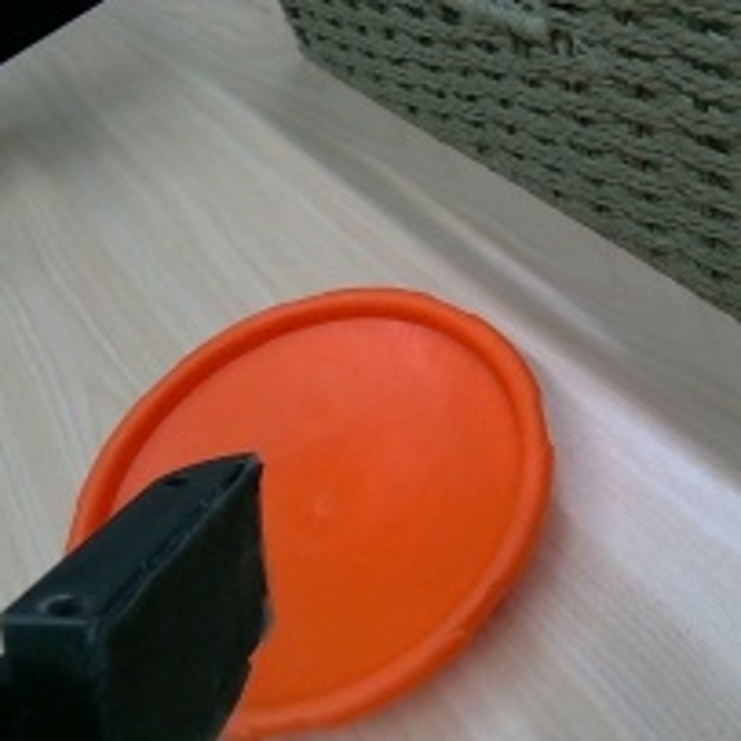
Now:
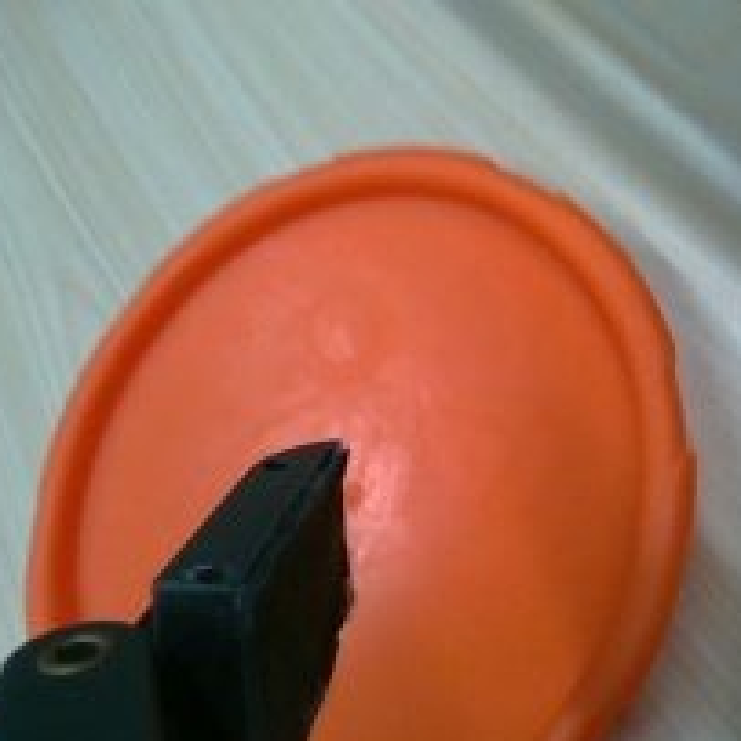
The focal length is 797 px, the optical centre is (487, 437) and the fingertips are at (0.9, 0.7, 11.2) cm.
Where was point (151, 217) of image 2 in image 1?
[170, 343]
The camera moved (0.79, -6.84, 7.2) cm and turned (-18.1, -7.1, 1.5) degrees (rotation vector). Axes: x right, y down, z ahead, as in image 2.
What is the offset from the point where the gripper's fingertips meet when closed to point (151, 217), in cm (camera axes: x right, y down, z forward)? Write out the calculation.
In image 1: (170, 343)
Lens distortion: small
Without the rotation = (170, 343) rotated by (18.1, 7.1, -1.5) degrees = (252, 86)
Parallax in y = 86 - 217 = -131 px
Pixels from centre = 86 - 437 = -351 px
Depth = (focal length * move down - pixels from centre * move ahead) / parallax = (797 * (-6.84) - (-351) * 7.2) / (-131) = (-5451.48 - (-2527.2)) / (-131) = -2924.28 / (-131) = 22.3 cm
Right of the camera = (x - centre x) * depth / focal length = (151 - 487) * 22.3 / 797 = -9.4 cm
Down from the camera = (y - centre y) * depth / focal length = (217 - 437) * 22.3 / 797 = -6.2 cm
From the fingertips = (right, down, depth) - fingertips = (-9.4, -6.2, 22.3) - (0.9, 0.7, 11.2) = (-10.3, -6.9, 11.1) cm
Between the fingers? no
